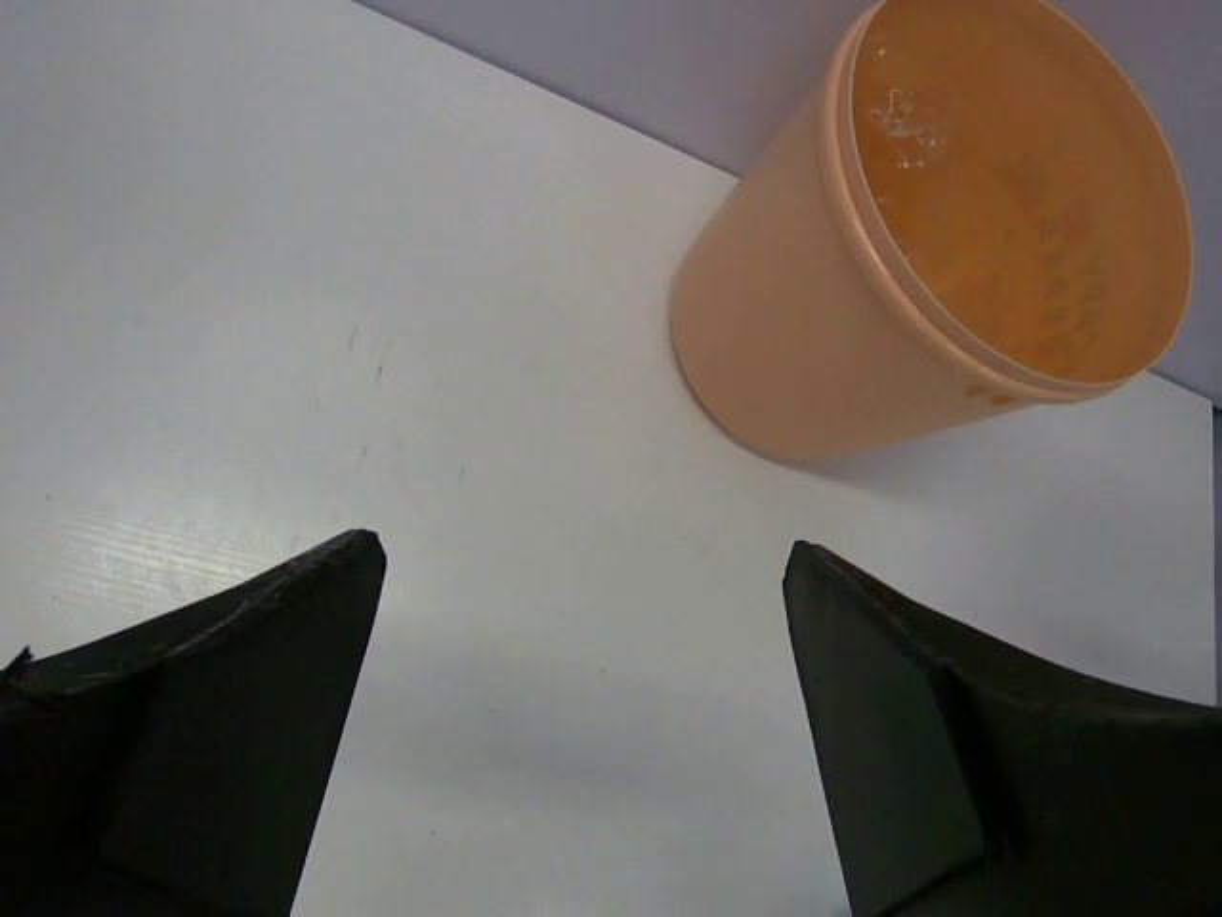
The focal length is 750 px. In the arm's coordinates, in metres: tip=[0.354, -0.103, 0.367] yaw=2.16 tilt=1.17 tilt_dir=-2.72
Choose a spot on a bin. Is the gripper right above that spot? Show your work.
Bin: pixel (802, 323)
Where the gripper would land: (394, 624)
Gap right in the image ≈ 0.186 m
Gap up in the image ≈ 0.160 m
Image right, in the arm's axes = (cos(yaw), sin(yaw)) = (cos(2.16), sin(2.16)) = (-0.556, 0.831)
Image up, in the arm's axes = (-sin(yaw), cos(yaw)) = (-0.831, -0.556)
Move = gap right × image right + gap up × image up = 0.186 × (-0.556, 0.831) + 0.160 × (-0.831, -0.556) = (-0.236, 0.066) m
Goal = tip + move = (0.354, -0.103) + (-0.236, 0.066) = (0.118, -0.037) m
Distance to move = √((-0.236)² + 0.066²) = 0.245 m
Lined up (within 0.02 m)? 0.245 ≥ 0.02, so no
